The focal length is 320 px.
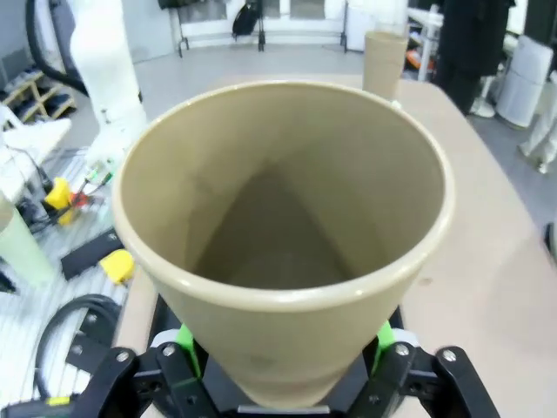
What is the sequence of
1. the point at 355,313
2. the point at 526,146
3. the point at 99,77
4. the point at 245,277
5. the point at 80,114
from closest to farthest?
the point at 355,313
the point at 245,277
the point at 99,77
the point at 526,146
the point at 80,114

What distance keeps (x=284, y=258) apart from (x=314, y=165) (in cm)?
5.6

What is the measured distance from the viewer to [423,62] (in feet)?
7.75

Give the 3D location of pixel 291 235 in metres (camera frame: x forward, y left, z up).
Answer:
(0.150, -0.005, -0.009)

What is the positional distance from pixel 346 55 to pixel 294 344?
3783mm

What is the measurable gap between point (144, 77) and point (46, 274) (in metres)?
3.18

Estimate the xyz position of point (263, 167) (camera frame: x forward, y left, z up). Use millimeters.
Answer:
(126, 7, 20)

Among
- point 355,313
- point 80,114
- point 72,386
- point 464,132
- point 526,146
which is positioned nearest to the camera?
point 355,313

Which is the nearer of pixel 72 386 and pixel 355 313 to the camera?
pixel 355 313

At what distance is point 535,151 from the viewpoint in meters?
2.04

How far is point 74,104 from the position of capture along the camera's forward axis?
103.20 inches

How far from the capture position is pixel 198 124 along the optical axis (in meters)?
0.10

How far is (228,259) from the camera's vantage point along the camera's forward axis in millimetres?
150

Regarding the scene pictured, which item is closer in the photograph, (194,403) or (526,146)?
(194,403)

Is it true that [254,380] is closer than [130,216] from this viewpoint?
No

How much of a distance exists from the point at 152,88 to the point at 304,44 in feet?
6.31

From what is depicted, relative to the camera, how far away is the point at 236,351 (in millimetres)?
73

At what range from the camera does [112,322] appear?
44.1 centimetres

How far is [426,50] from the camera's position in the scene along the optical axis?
7.478ft

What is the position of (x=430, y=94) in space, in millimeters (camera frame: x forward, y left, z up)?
(686, -373, 307)

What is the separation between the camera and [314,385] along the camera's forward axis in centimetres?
10.3

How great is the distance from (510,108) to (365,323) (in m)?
3.15

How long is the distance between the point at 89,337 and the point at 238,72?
2.96 m
